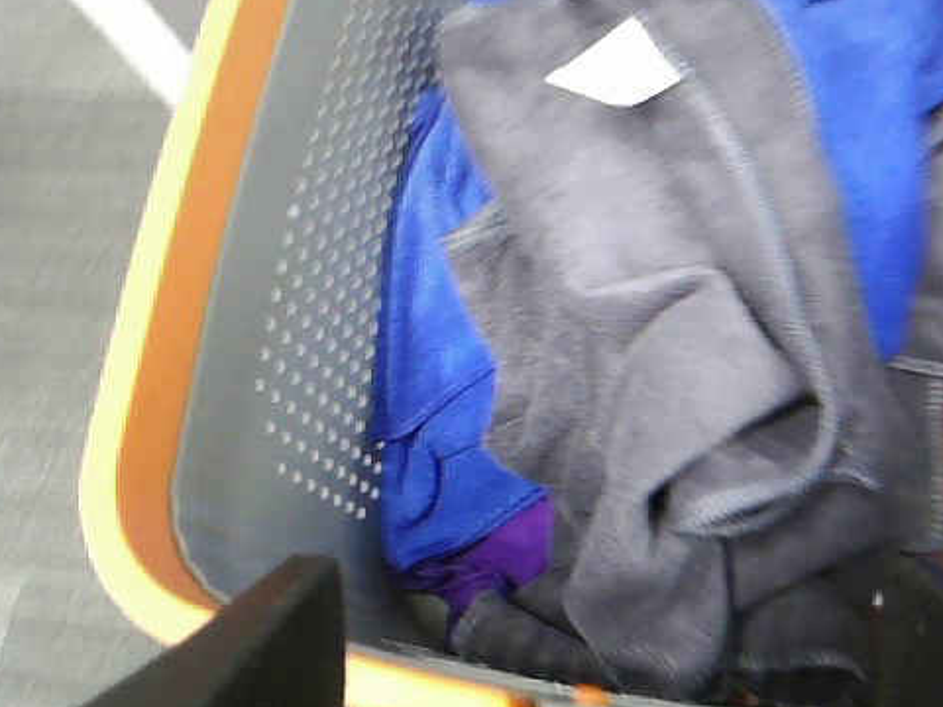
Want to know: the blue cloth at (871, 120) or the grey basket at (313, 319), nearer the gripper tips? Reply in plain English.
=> The jaws are nearer to one of the blue cloth at (871, 120) and the grey basket at (313, 319), namely the grey basket.
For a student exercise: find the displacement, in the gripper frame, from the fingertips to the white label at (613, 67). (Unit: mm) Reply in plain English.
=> The fingertips will meet the white label at (613, 67) after a gripper-frame move of 3 millimetres to the right, 54 millimetres up and 220 millimetres forward.
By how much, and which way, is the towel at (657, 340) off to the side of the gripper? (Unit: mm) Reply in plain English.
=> Relative to the jaws, the side-to-side position of the towel at (657, 340) is 15 millimetres to the right.
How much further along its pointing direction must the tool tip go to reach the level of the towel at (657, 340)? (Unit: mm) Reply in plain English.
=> Moving straight along its axis, the tool tip reaches the level of the towel at (657, 340) after 167 millimetres.
